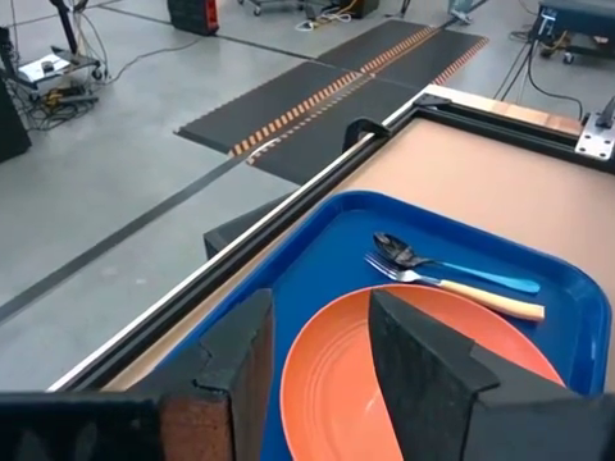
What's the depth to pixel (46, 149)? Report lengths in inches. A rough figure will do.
approximately 102 inches
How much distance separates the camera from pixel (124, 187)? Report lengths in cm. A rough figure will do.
approximately 229 centimetres
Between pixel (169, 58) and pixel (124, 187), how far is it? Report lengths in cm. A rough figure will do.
approximately 191 centimetres
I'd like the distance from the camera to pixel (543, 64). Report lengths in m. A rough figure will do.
approximately 3.59 metres
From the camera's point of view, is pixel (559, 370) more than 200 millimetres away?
yes
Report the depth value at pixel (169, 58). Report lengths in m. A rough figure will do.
approximately 3.67 metres
